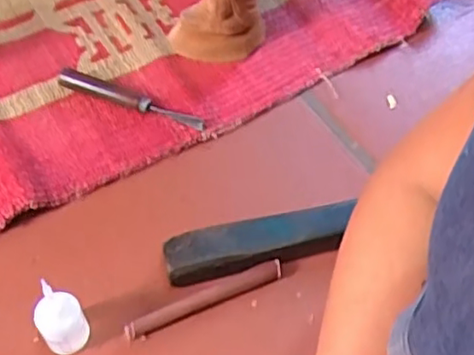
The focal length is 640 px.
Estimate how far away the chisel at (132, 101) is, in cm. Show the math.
Endpoints: (58, 73), (205, 126)
Real size ≈ 17.1 cm
Apparent size = √((205 − 58)² + (126 − 73)²) = 156 px
Distance = focal length × real size / apparent size = 640 × 17.1 / 156 = 70.2 cm
